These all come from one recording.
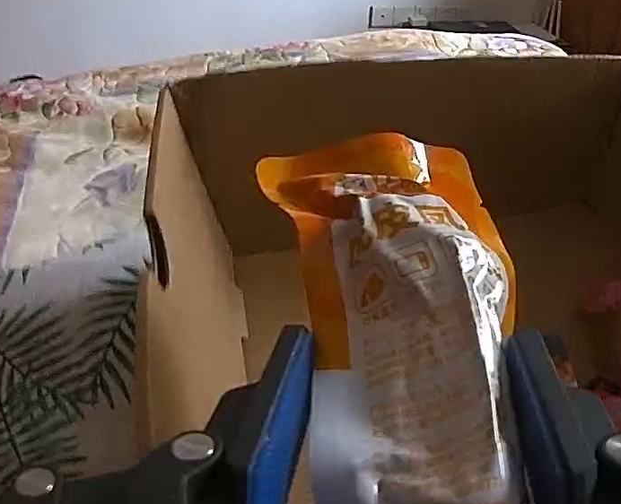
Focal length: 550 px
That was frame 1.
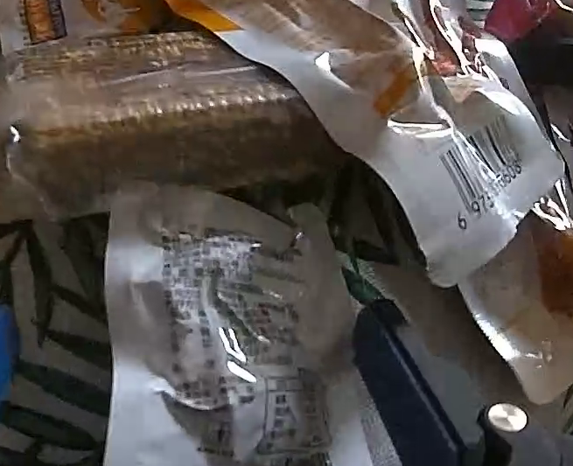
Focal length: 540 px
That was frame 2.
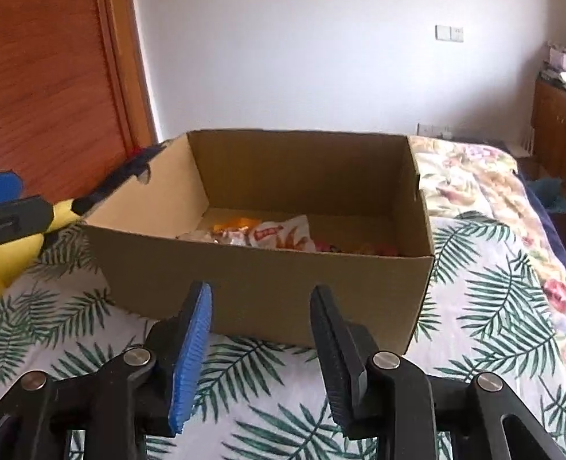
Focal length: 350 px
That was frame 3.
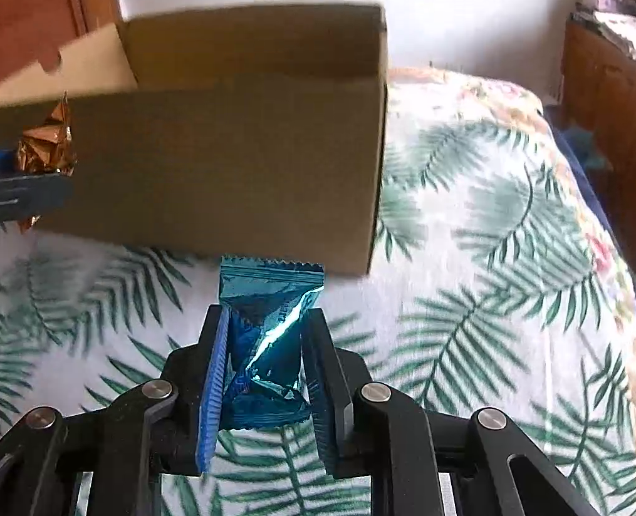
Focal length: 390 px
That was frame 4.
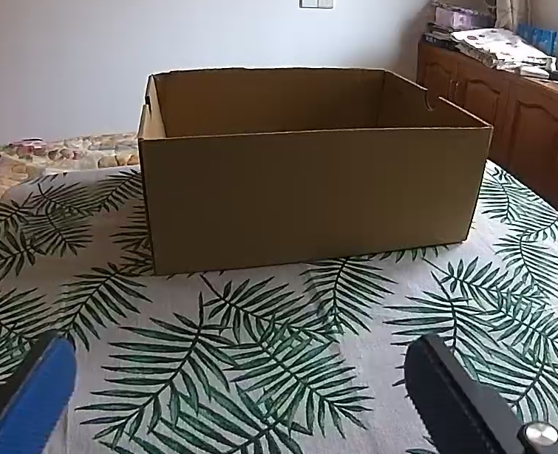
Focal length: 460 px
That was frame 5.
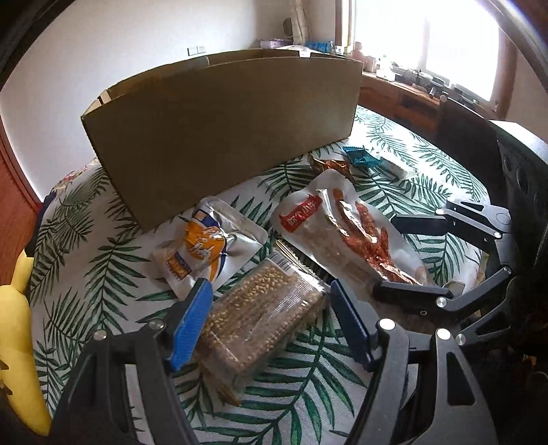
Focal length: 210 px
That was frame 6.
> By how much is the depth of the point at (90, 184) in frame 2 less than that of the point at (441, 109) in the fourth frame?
0.881m.
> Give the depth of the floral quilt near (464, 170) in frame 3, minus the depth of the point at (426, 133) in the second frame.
0.995m.
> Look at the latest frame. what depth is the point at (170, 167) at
Approx. 0.148m.
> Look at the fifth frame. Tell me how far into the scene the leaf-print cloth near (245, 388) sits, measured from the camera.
Approx. 0.275m.
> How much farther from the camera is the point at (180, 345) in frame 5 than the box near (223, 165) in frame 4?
0.117m.
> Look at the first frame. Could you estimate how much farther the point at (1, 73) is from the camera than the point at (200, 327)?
Approx. 1.583m.
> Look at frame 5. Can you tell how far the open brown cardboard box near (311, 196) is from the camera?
Approx. 0.360m.
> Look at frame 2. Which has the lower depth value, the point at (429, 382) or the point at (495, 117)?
The point at (429, 382).
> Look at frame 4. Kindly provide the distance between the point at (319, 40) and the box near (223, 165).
Approx. 0.226m.
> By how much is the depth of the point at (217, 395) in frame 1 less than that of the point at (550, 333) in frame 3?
0.066m.
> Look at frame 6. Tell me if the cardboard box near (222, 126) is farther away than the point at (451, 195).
Nope.
